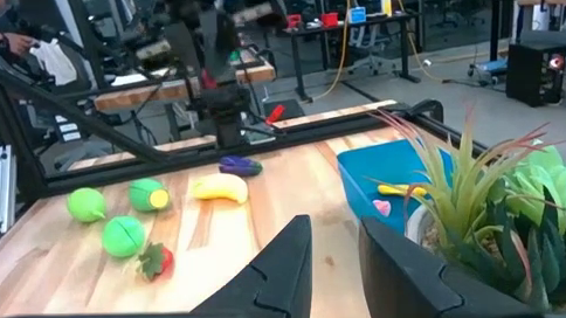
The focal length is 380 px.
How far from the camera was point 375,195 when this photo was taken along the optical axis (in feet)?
1.680

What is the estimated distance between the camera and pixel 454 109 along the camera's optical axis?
10.254 feet

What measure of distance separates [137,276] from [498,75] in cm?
391.5

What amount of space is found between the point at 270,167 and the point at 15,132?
43.0 cm

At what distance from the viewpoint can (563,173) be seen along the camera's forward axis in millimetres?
193

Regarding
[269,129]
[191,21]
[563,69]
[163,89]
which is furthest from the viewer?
[563,69]

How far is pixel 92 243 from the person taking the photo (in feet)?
1.741

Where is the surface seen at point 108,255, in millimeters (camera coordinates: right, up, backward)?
(-221, -123, -495)

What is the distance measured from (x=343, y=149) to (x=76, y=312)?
47.0cm

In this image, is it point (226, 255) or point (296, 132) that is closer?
point (226, 255)

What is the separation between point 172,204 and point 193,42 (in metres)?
0.270

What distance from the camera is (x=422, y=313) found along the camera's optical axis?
63 millimetres

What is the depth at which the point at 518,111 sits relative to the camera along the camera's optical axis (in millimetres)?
2895

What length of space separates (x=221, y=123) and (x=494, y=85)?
3.618 meters

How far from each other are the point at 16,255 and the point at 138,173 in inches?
9.40

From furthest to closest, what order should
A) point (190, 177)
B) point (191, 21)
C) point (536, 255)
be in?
point (190, 177) → point (191, 21) → point (536, 255)

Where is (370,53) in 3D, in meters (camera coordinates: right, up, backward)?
(1.097, 1.328, -4.741)

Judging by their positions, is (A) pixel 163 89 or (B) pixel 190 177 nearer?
(B) pixel 190 177

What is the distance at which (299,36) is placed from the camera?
3.637 metres

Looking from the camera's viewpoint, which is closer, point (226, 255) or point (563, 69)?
point (226, 255)

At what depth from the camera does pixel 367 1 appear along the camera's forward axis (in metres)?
3.816

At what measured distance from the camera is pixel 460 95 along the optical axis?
3.461 metres

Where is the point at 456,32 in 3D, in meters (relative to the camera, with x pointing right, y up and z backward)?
(2.226, 1.627, -4.750)
